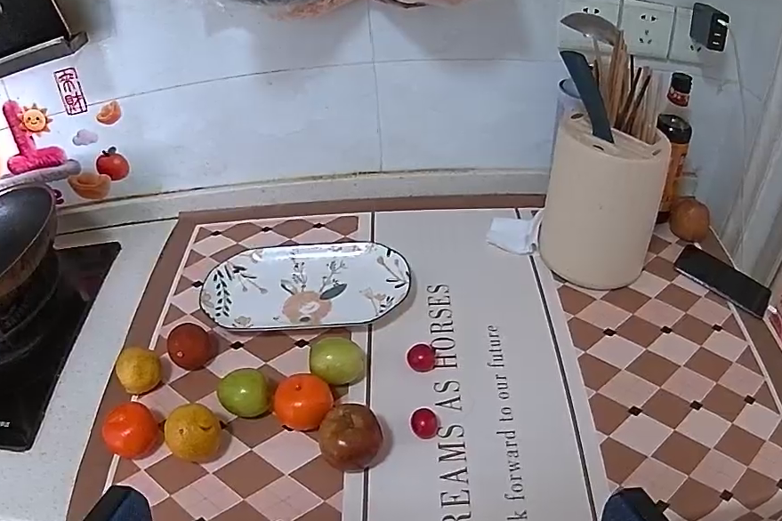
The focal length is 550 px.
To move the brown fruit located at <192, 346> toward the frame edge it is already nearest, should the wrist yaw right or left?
right
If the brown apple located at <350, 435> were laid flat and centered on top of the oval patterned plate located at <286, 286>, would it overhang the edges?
no
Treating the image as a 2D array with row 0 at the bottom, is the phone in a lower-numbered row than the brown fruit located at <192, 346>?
no
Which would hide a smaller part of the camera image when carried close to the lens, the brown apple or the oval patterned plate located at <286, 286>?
the brown apple
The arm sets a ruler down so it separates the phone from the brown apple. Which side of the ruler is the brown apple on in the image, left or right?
left
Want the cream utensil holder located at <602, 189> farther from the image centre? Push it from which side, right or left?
left
